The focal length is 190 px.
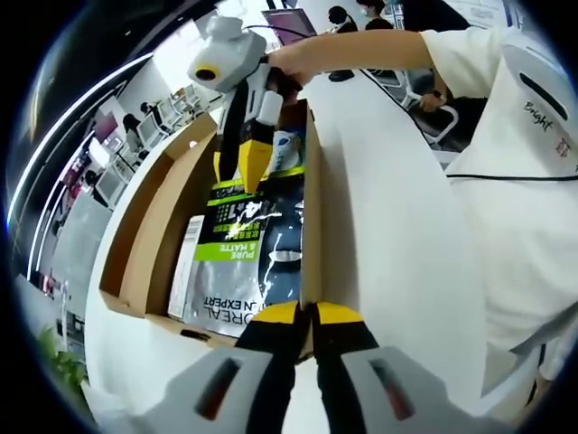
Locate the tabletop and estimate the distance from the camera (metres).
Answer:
(380, 208), 0.217 metres

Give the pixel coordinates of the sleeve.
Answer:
[462,61]

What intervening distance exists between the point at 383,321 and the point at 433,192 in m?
0.173

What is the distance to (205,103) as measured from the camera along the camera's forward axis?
3.289 m

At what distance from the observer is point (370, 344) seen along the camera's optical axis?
0.067 m

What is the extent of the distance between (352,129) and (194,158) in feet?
0.902

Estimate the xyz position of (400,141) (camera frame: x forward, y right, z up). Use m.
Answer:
(0.270, 0.164, 0.132)

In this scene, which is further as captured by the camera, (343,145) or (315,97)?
(315,97)

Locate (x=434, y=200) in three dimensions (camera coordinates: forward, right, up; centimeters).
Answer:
(20.0, 16.8, 2.5)

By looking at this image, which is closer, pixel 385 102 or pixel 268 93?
pixel 268 93

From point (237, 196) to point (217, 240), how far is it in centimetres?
5.2

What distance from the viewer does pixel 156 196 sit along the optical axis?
259 mm

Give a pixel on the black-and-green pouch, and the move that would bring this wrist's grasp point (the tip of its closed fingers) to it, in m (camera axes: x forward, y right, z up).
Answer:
[246,249], offset (0.033, -0.046, 0.026)

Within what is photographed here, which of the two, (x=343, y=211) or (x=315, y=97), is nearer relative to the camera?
(x=343, y=211)

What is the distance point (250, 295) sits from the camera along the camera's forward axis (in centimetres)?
13.6

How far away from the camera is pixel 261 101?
0.474 ft

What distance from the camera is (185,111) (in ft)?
8.963

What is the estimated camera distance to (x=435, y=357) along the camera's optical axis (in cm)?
11.2

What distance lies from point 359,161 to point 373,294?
0.190 metres

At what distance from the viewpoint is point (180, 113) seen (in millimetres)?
2493
